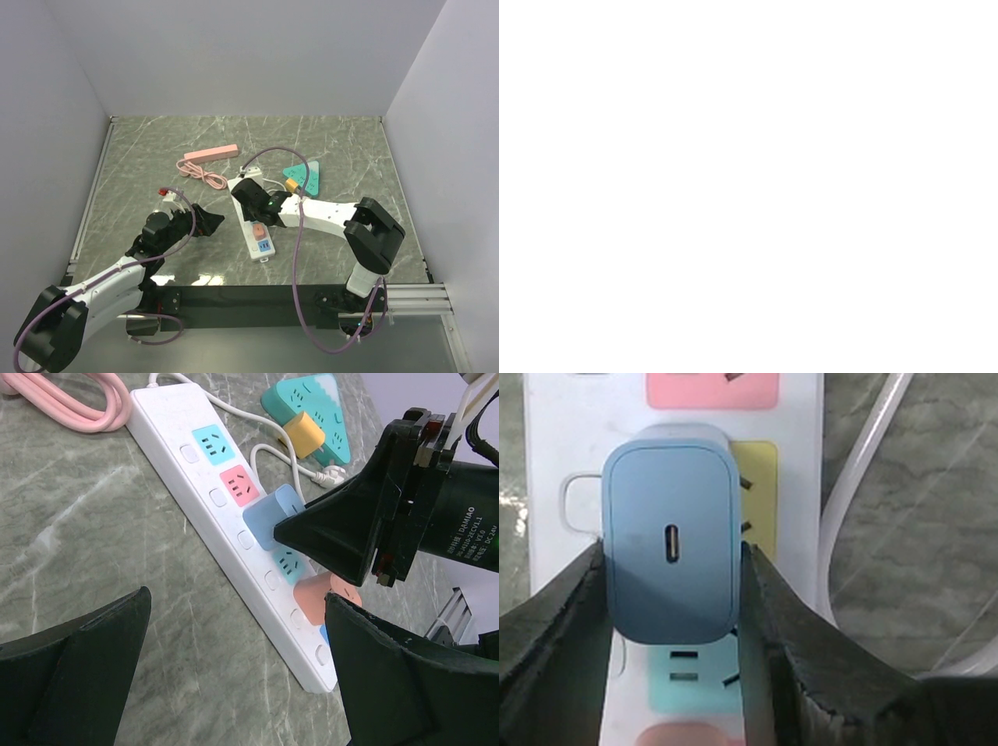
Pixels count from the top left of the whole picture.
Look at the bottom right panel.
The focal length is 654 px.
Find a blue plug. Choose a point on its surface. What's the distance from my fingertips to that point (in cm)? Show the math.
Where the fingertips would meet: pixel (673, 561), depth ≈ 14.9 cm
Blue plug: pixel (672, 521), depth ≈ 13.0 cm
Ahead = object depth - fingertip depth = 13.0 - 14.9 = -1.9 cm
Right of the fingertips ≈ 0.0 cm
Down from the fingertips ≈ -1.0 cm
Distance = √(ahead² + right² + down²) = √((-1.9)² + 0.0² + (-1.0)²) = 2.1 cm
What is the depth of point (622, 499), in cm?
13.0
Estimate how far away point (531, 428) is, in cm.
17.0
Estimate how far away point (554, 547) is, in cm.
17.4
